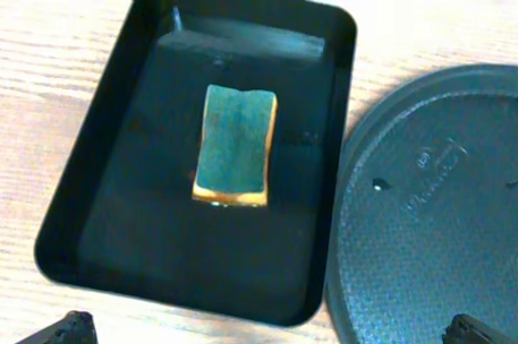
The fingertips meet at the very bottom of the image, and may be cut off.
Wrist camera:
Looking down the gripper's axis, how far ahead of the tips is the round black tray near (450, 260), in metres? approx. 0.174 m
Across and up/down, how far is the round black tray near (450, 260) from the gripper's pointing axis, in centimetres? 14.4 cm right, 9.8 cm down
